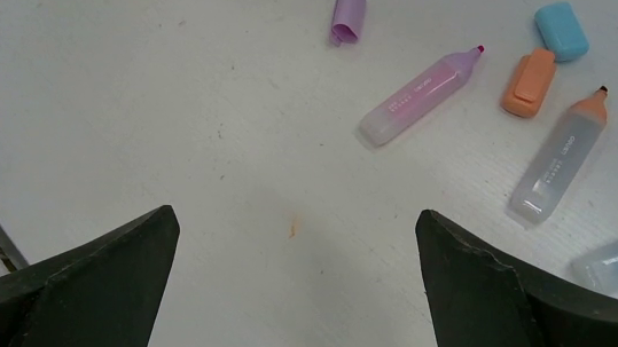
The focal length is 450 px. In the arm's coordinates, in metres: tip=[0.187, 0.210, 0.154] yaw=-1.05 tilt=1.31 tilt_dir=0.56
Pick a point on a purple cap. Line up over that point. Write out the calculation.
Purple cap: at (349, 17)
Going straight down, the gripper lands at: (336, 289)
Gap right in the picture ≈ 0.014 m
Gap up in the picture ≈ 0.187 m
Picture right, in the arm's axes = (cos(yaw), sin(yaw)) = (cos(-1.05), sin(-1.05)) = (0.498, -0.867)
Picture up, in the arm's axes = (-sin(yaw), cos(yaw)) = (0.867, 0.498)
Move = gap right × picture right + gap up × picture up = 0.014 × (0.498, -0.867) + 0.187 × (0.867, 0.498) = (0.169, 0.081) m
Goal = tip + move = (0.187, 0.210) + (0.169, 0.081) = (0.356, 0.291) m
Length of the move = √(0.169² + 0.081²) = 0.187 m
Lined up before the move (within 0.02 m)? 0.187 ≥ 0.02, so no
